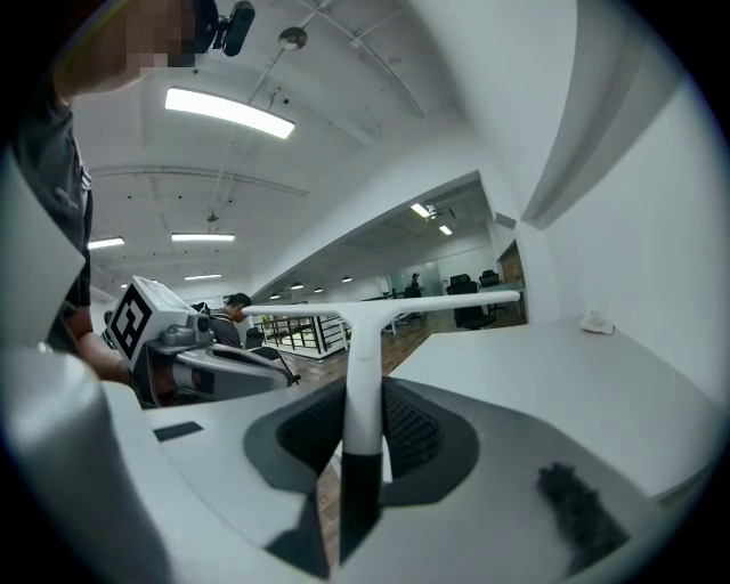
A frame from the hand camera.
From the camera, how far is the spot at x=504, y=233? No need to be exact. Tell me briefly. 8 ft or so.
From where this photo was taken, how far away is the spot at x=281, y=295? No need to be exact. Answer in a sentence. I'd estimate 18 ft.
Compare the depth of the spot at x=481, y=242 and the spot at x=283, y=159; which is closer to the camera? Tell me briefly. The spot at x=283, y=159, I think.
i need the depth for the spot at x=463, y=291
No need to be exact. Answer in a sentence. It's about 8 ft away.
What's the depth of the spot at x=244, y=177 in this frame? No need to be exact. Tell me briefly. About 7 ft.
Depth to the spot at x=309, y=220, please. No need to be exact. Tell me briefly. Roughly 10 ft from the viewpoint.
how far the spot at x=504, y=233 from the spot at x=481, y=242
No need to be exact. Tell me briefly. About 9 ft apart.
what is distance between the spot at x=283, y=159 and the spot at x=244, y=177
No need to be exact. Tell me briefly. Looks like 2 ft.
